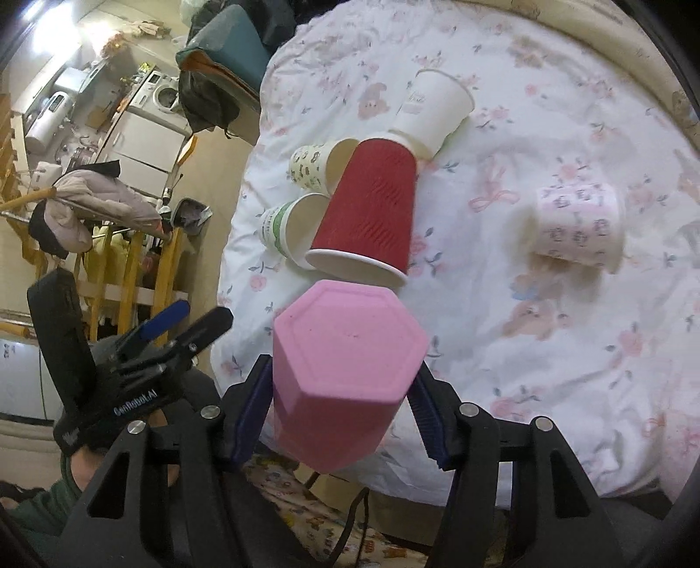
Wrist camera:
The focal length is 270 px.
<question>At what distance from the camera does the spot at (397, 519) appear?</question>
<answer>56.5 centimetres</answer>
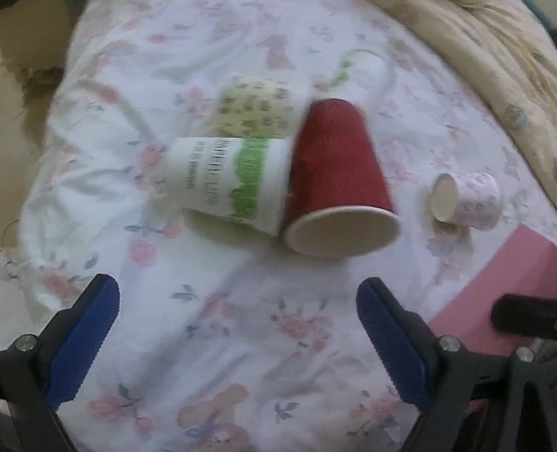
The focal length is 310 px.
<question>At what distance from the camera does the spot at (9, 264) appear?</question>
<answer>39.7 centimetres</answer>
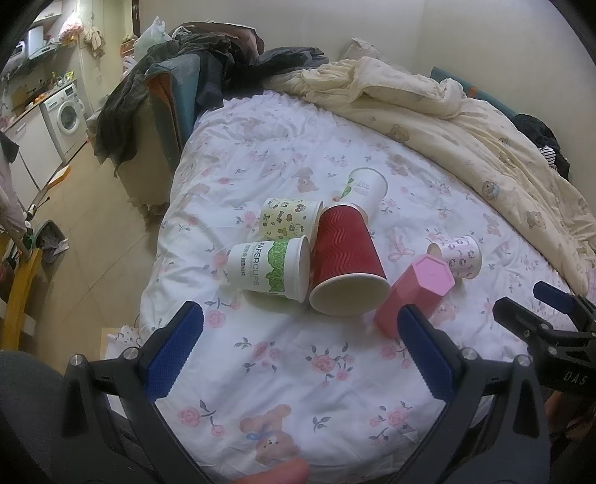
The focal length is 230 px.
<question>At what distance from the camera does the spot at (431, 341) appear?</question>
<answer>7.2 centimetres</answer>
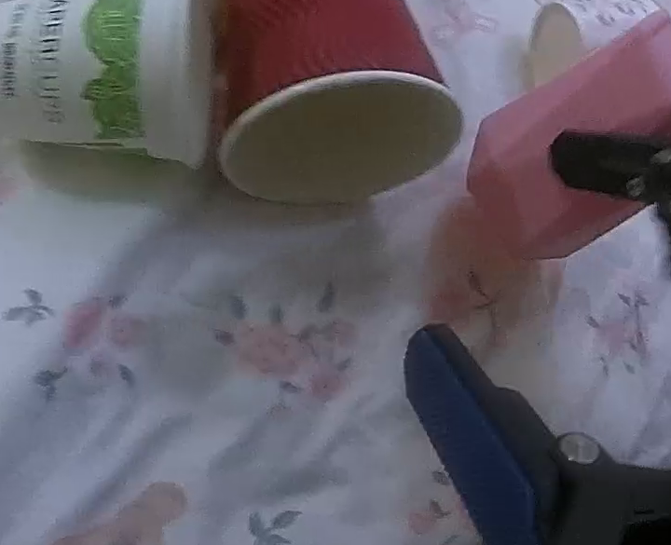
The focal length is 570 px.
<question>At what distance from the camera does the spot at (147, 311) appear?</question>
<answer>19.5 centimetres</answer>
